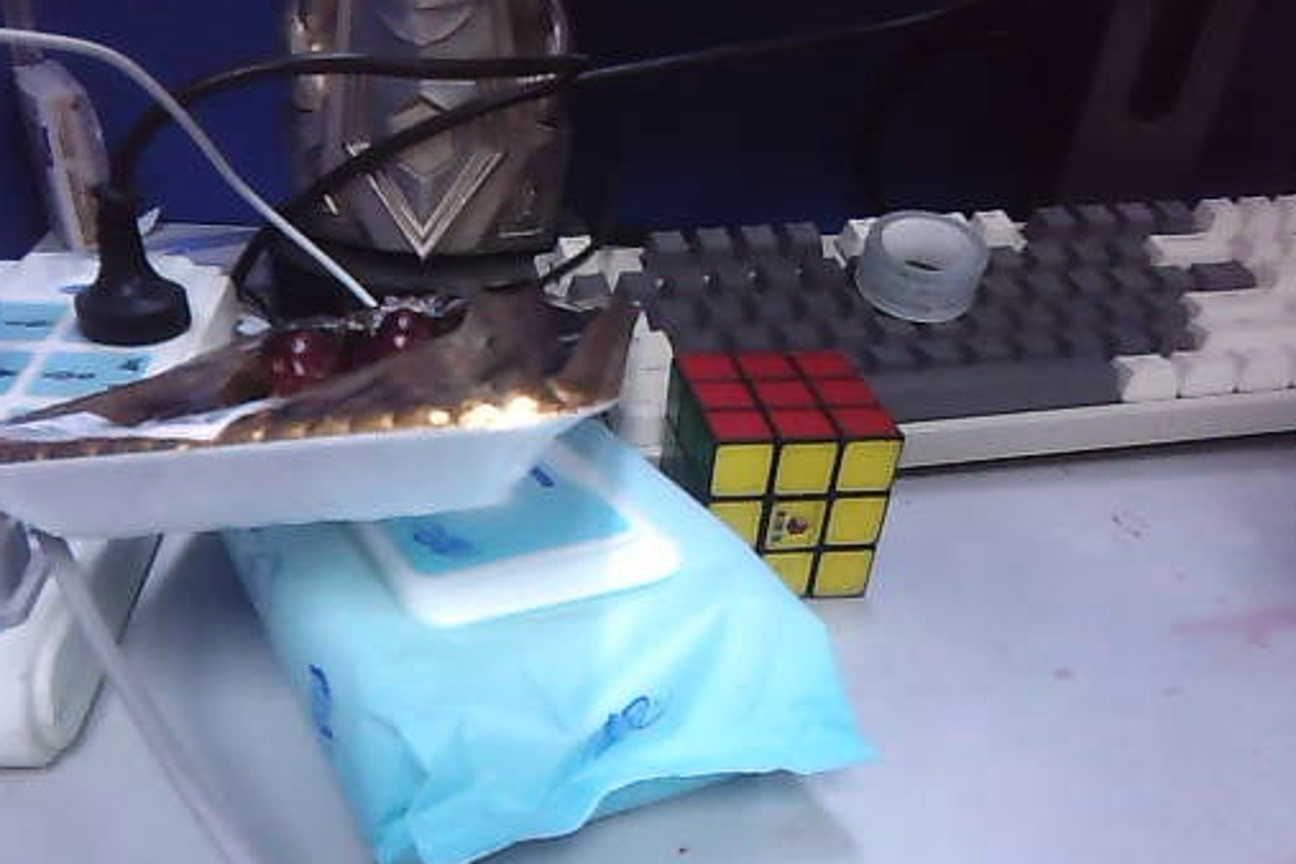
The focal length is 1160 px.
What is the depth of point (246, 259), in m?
0.498
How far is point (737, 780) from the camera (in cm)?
29.0
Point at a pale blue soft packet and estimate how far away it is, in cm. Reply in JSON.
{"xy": [481, 737], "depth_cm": 23.7}
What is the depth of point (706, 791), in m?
0.287
